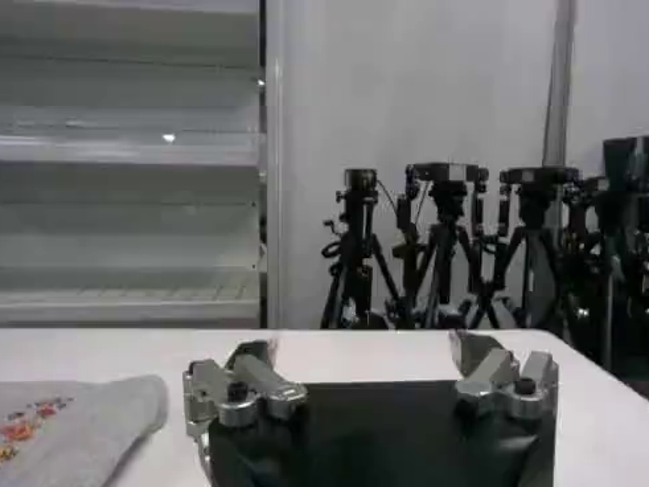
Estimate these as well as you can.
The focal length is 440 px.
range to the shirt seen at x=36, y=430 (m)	0.41
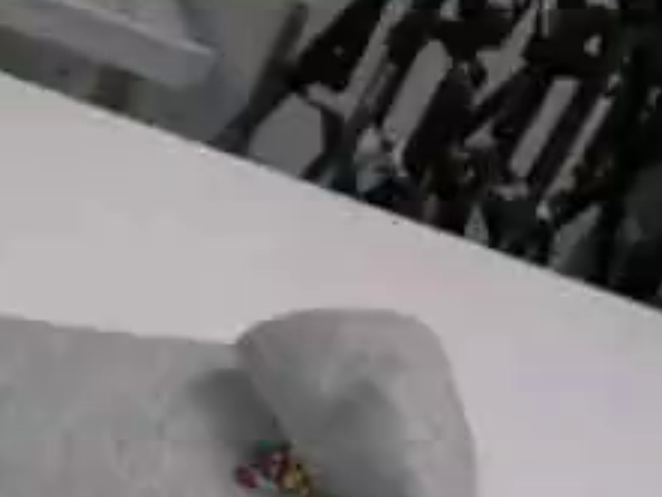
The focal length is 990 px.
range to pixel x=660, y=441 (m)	0.48
